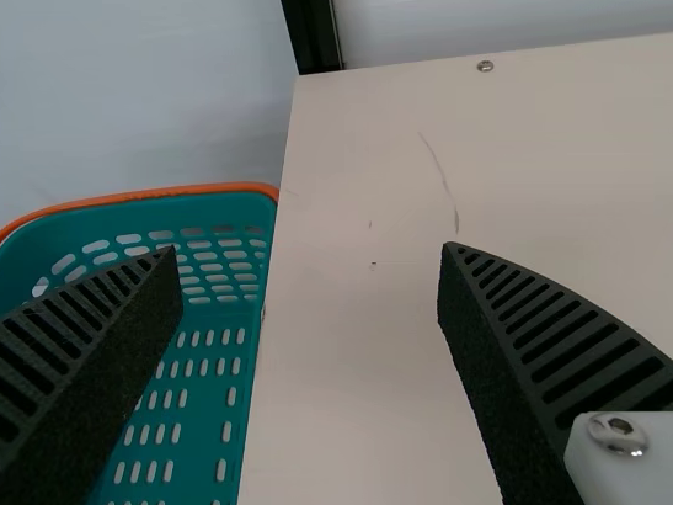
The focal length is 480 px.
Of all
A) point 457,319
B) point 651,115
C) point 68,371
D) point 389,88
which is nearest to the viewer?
point 68,371

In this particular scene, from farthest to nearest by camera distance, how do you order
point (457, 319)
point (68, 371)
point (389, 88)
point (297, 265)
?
point (389, 88) > point (297, 265) > point (457, 319) > point (68, 371)

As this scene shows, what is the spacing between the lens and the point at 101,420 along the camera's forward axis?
0.09 m

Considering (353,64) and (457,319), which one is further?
(353,64)

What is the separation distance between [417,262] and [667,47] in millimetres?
300

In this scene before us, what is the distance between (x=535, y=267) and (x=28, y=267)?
431mm

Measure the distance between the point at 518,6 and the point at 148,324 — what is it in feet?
1.51

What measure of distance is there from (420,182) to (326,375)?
6.15 inches

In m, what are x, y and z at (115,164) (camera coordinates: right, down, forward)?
(-0.286, -0.114, 0.618)

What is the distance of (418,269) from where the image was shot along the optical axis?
306mm

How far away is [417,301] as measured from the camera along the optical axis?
0.961 ft

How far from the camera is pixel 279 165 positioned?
2.022 feet

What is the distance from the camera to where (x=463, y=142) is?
36.6cm

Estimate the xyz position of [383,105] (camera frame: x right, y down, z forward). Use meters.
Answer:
(0.040, -0.125, 0.408)

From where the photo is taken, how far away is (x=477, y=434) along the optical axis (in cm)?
24.3

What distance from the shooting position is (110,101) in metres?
0.54

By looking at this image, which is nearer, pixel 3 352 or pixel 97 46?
pixel 3 352

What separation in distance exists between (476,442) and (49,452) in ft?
0.70

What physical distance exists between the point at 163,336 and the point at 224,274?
41.8 centimetres

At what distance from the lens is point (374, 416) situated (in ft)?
0.84

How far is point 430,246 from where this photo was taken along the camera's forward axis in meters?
0.32

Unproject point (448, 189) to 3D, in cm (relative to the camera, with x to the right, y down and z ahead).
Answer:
(8.0, -4.5, 34.1)

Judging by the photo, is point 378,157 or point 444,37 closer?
point 378,157
